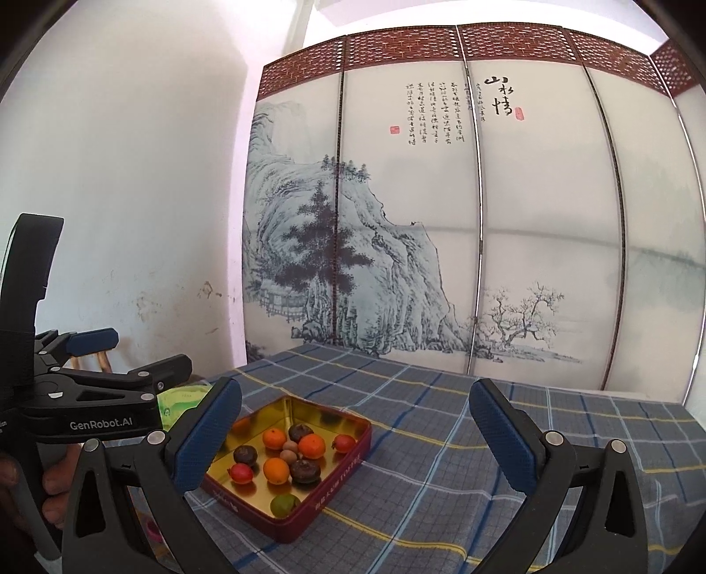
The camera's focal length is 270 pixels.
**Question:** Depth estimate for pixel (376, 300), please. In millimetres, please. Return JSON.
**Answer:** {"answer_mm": 928}

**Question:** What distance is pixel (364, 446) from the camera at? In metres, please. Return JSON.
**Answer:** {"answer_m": 0.369}

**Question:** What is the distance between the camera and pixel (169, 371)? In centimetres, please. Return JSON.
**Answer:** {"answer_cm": 13.4}

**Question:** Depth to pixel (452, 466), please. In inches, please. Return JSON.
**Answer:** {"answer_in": 13.3}

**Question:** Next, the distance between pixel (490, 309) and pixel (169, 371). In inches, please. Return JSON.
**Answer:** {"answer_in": 32.9}

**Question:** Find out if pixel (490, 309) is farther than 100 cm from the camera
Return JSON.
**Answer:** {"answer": false}

